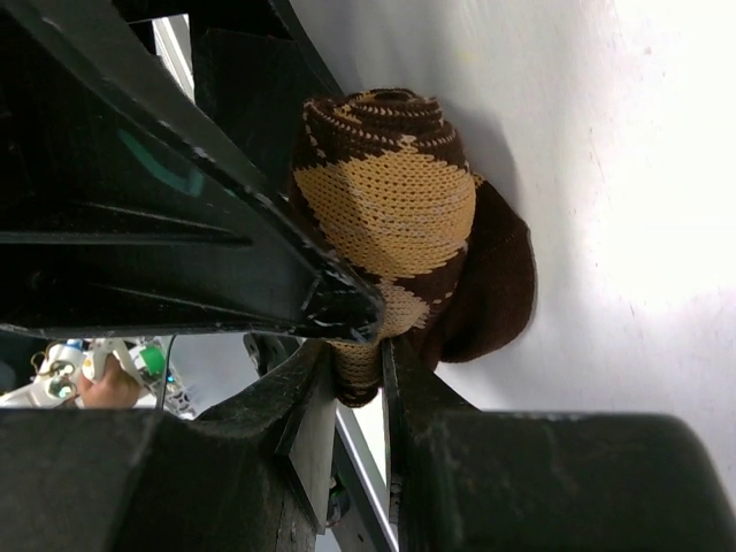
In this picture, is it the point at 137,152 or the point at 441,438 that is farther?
the point at 137,152

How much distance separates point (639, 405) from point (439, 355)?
60 mm

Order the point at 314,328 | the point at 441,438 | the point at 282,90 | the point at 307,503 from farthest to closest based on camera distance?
the point at 282,90 > the point at 314,328 > the point at 307,503 > the point at 441,438

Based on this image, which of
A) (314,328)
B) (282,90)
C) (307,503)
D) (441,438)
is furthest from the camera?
(282,90)

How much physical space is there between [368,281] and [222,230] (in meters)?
0.036

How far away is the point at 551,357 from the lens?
13.5cm

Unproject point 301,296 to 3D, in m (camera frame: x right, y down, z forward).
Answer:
(-0.017, 0.005, 0.100)

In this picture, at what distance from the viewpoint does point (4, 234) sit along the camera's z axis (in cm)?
8.2

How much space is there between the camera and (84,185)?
3.56 inches

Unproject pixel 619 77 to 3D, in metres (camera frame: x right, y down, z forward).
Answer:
(0.050, -0.041, 0.093)

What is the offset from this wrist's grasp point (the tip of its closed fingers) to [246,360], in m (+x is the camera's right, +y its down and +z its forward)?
(-0.105, 0.054, 0.232)

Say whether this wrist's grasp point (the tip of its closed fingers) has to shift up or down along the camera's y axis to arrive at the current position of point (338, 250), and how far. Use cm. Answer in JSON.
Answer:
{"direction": "up", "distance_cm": 2.4}

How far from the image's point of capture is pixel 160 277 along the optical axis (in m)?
0.102

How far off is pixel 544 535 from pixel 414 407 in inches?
1.95

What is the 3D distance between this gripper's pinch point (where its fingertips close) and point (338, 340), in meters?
0.041

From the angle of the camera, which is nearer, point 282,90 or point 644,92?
point 644,92

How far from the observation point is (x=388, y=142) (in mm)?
99

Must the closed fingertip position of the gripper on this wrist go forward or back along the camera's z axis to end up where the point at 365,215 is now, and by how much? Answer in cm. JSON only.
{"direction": "back", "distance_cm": 4.5}

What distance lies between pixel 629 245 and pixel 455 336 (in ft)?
0.204

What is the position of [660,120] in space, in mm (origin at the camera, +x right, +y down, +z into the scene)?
(57, -31, 90)

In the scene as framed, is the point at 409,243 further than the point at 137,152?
Yes

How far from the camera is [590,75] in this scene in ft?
0.317

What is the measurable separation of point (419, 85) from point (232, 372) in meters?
0.369

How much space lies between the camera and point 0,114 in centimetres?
8.1

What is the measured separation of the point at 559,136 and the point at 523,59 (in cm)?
2.0

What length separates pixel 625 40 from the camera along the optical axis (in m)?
0.089

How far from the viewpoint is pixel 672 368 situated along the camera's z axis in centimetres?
10.8
